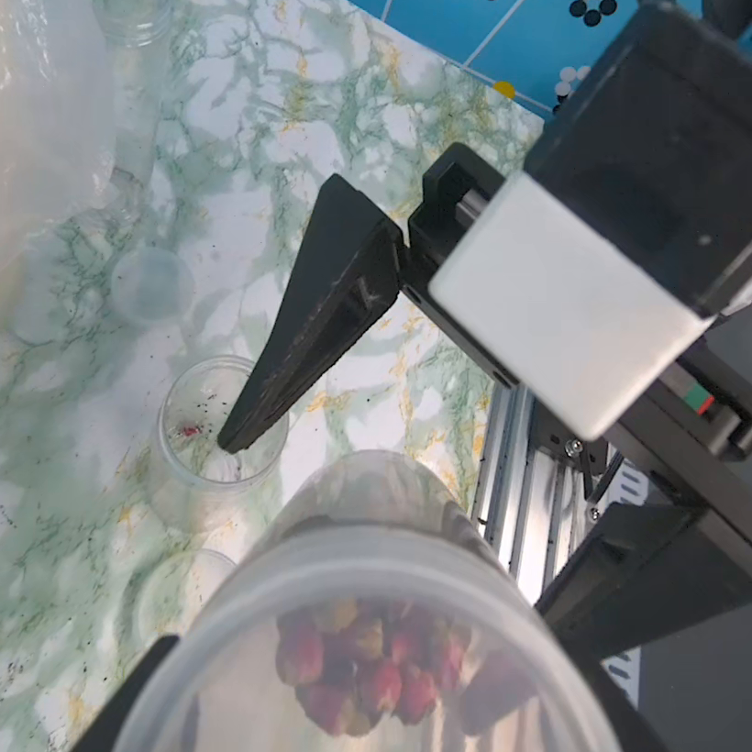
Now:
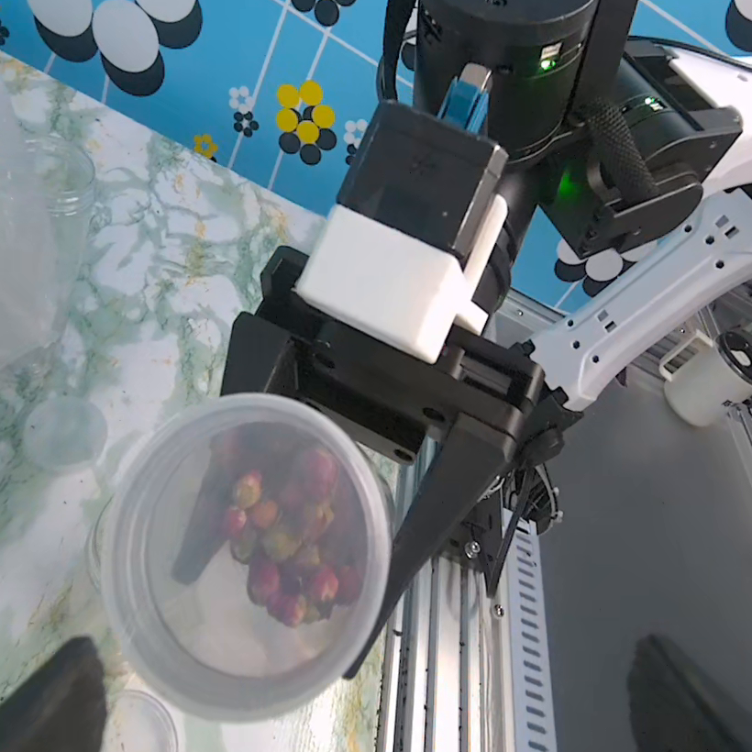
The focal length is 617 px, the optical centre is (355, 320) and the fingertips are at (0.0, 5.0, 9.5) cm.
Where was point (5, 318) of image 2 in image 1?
[44, 175]
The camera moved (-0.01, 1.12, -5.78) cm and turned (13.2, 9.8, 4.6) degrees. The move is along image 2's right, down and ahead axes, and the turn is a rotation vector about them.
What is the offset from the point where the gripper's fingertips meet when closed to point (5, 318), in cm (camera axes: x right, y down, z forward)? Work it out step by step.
Same point in image 1: (44, 175)
Lens distortion: small
With the camera's turn undone = (44, 175) rotated by (-13.2, -9.8, -4.6) degrees = (-99, 344)
Parallax in x = -99 − 5 = -104 px
Pixels from centre = -99 − 355 = -454 px
Depth = (focal length × move right − pixels from centre × move ahead) / parallax = (617 × (-0.01) − (-454) × (-5.78)) / (-104) = (-6.17 − 2624.12) / (-104) = -2630.29 / (-104) = 25.3 cm
Right of the camera = (x − centre x) × depth / focal length = (5 − 355) × 25.3 / 617 = -14.4 cm
Down from the camera = (y − centre y) × depth / focal length = (318 − 320) × 25.3 / 617 = -0.1 cm
Offset = (right, down, depth) − fingertips = (-14.4, -0.1, 25.3) − (0.0, 5.0, 9.5) = (-14.4, -5.1, 15.8) cm
Would closing now pinch that exact spot? no
